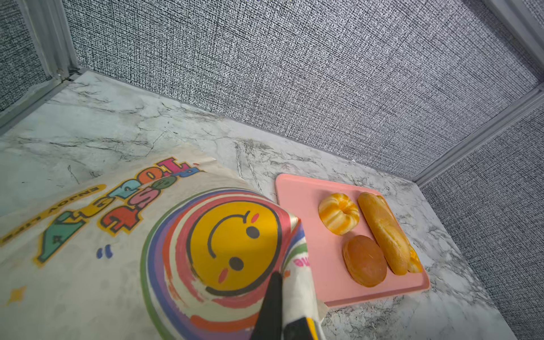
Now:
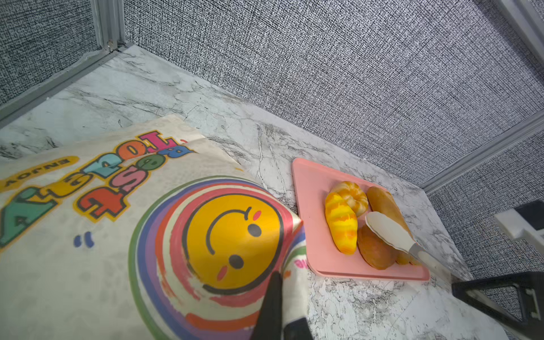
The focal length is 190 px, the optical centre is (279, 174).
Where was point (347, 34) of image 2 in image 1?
[322, 35]
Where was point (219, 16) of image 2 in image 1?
[179, 30]
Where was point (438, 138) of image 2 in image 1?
[426, 131]
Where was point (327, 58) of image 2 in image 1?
[303, 62]
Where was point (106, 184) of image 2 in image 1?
moved
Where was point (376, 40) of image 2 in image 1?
[352, 39]
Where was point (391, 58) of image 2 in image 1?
[370, 57]
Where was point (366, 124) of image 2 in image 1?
[352, 125]
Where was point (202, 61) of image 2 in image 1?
[168, 80]
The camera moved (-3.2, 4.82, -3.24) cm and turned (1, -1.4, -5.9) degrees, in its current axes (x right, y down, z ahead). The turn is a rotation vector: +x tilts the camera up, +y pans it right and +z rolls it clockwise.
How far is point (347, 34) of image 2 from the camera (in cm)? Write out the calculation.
In image 1: (322, 35)
Lens distortion: small, but non-square pixels can throw off triangulation
Depth by eye: about 48.1 cm
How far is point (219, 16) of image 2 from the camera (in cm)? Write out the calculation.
In image 1: (179, 30)
Lens distortion: small, but non-square pixels can throw off triangulation
Depth by eye: about 45.5 cm
